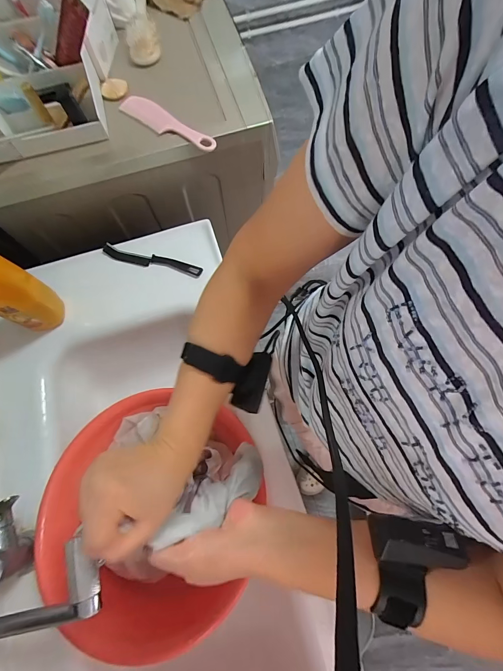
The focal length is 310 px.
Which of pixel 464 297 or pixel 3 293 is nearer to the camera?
pixel 464 297

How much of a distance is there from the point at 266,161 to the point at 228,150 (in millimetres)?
102

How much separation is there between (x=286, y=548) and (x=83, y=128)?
2.206 ft

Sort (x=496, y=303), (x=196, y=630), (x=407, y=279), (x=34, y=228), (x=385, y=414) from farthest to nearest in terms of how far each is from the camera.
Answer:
(x=34, y=228) → (x=196, y=630) → (x=385, y=414) → (x=407, y=279) → (x=496, y=303)

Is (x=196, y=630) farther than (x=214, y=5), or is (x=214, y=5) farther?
(x=214, y=5)

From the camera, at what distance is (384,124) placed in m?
0.170

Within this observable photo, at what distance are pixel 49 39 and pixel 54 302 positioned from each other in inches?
16.90

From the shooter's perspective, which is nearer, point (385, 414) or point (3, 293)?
point (385, 414)

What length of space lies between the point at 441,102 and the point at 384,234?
0.211 ft

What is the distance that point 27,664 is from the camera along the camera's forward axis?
45.9 centimetres

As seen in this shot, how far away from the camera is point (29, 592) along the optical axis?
1.549ft

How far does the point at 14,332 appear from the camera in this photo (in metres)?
0.564

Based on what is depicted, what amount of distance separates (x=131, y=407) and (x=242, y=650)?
45.3cm

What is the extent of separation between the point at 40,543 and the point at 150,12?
0.987 meters

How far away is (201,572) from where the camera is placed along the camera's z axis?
272mm

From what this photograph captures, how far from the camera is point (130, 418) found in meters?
0.603

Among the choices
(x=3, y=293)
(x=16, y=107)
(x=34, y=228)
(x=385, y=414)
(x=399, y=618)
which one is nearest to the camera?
(x=385, y=414)

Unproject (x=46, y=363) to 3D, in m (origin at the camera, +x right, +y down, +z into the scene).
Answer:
(-0.385, 0.053, 0.583)

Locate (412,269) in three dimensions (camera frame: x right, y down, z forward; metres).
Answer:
(0.094, -0.038, 0.184)

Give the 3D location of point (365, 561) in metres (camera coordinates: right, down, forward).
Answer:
(0.100, 0.198, 0.276)

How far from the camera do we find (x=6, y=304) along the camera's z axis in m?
0.478

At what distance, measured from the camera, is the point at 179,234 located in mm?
633

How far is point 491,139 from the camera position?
0.440ft
